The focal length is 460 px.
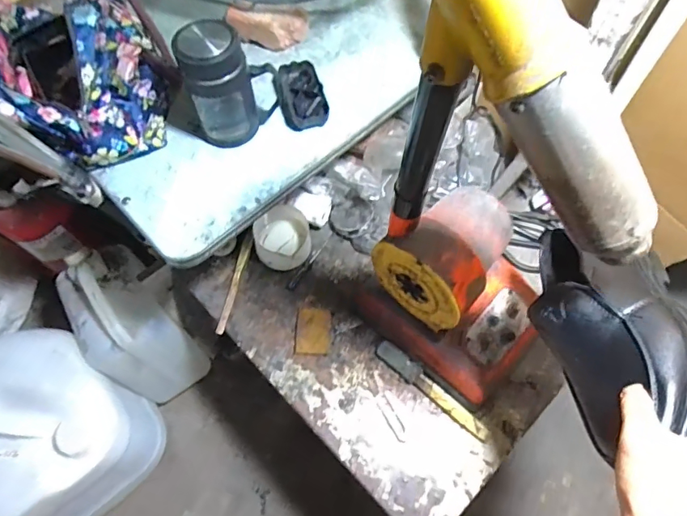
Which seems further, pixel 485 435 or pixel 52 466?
pixel 52 466

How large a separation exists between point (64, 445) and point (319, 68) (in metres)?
0.690

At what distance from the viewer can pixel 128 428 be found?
0.756 m

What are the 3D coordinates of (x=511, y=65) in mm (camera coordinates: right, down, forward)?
(99, -113, 271)

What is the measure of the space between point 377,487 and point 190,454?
21.47 inches

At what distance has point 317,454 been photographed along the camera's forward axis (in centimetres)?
95.6

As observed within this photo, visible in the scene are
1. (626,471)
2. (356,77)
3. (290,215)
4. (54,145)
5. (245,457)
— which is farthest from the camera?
(245,457)

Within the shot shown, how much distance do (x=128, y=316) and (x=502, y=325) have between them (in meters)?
0.593

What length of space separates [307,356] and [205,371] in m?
0.423

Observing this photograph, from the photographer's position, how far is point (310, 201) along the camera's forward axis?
0.743 m

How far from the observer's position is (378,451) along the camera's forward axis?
0.625 m

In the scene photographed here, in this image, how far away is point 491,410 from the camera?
2.116 feet

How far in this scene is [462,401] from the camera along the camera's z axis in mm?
637

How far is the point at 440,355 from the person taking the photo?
602 mm

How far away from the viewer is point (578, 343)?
0.408 m

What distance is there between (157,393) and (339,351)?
1.462 ft

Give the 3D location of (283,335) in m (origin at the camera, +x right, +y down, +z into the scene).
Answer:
(-0.091, 0.118, 0.697)

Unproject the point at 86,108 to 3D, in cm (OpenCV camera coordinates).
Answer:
(-29.9, -17.5, 53.8)

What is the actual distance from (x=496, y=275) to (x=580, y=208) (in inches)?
12.78

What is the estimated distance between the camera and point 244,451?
0.983 metres

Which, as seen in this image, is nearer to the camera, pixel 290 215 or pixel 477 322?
pixel 477 322

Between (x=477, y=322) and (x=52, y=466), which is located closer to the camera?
(x=477, y=322)

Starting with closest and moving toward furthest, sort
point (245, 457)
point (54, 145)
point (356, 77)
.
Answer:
point (54, 145)
point (356, 77)
point (245, 457)
